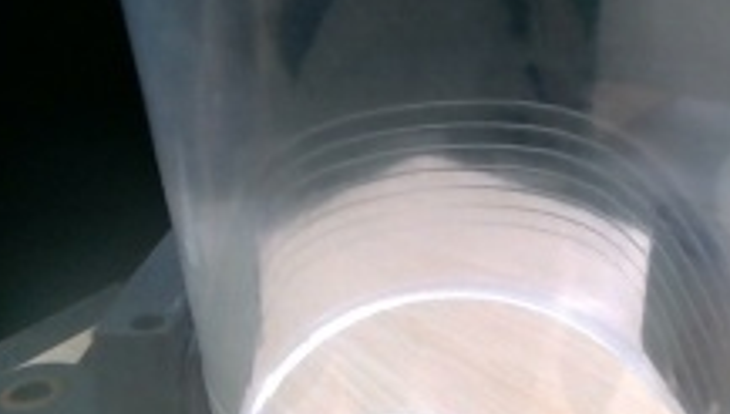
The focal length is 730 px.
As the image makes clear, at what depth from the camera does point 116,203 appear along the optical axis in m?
0.850

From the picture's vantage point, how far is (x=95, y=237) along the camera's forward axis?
83.9 cm

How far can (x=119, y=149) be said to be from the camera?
0.841 m

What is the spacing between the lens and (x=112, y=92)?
32.35 inches

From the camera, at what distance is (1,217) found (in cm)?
76.0

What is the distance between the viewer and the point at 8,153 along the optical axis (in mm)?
753
